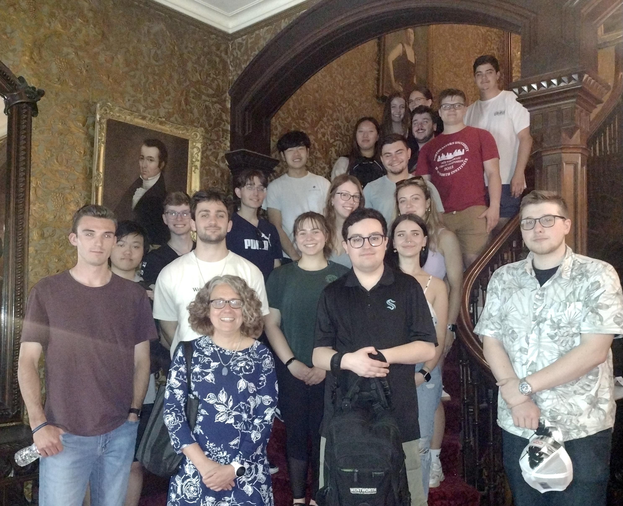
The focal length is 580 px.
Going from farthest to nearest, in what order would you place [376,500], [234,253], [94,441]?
[234,253] → [94,441] → [376,500]

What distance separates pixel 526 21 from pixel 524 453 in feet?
7.80

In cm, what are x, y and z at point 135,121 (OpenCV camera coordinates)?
(-124, -93, 409)

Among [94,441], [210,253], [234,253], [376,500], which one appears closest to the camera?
[376,500]

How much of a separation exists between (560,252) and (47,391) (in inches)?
84.0

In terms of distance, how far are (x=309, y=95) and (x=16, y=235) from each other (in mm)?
2912

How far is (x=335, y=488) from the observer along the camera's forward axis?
192cm

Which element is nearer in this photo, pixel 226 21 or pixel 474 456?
pixel 474 456

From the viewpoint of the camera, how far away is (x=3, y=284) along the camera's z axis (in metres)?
3.32

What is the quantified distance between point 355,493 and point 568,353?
0.91m

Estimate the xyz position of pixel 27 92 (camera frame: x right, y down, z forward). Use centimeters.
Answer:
(-169, -95, 343)

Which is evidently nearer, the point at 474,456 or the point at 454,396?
the point at 474,456

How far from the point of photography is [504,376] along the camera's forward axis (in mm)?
2225

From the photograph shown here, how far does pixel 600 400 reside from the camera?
2.11 meters

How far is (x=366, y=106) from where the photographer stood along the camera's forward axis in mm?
5859

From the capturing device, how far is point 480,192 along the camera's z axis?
12.1ft

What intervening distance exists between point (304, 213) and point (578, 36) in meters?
1.73

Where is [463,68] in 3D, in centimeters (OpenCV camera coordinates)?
(189, -229, 720)

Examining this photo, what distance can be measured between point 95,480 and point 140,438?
0.37 meters

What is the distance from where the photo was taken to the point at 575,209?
120 inches

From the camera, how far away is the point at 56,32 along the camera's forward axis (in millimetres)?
3725

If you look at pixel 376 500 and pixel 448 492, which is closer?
pixel 376 500

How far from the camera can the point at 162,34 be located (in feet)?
14.4
